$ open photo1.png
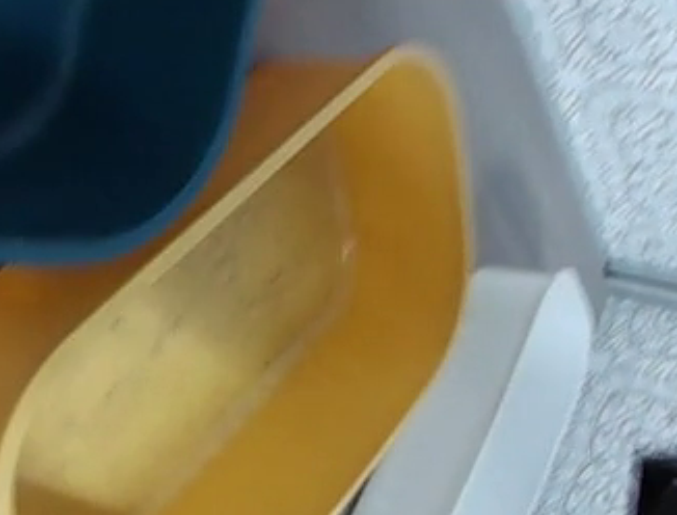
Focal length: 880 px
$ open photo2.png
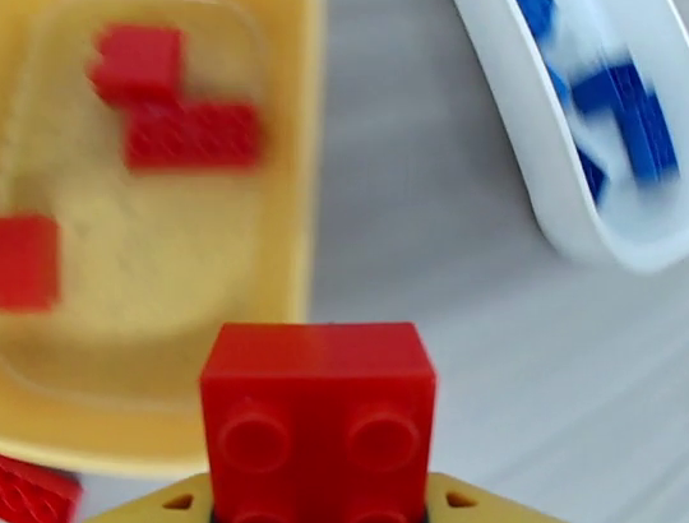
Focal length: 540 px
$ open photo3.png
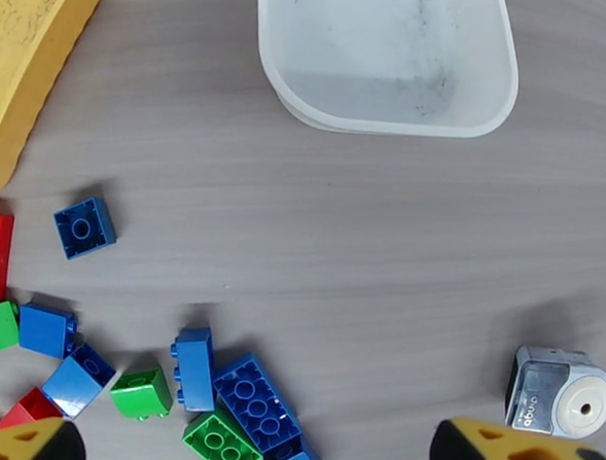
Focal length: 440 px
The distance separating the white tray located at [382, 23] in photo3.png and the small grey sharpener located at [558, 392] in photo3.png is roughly 0.29m.
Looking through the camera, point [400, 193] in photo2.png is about 0.29m away.
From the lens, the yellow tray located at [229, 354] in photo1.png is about 0.37m away.
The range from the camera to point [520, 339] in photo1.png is 0.51m.
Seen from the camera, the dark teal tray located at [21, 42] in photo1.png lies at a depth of 0.24m.
